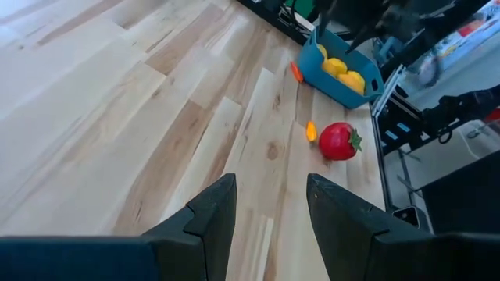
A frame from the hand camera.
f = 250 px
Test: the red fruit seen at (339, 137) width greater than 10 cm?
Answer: nope
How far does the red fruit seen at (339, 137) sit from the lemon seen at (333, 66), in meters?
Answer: I get 0.246 m.
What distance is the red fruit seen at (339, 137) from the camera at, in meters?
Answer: Depth: 0.423 m.
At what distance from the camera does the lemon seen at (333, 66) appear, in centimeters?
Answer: The camera is 59.4 cm from the lemon seen at (333, 66).
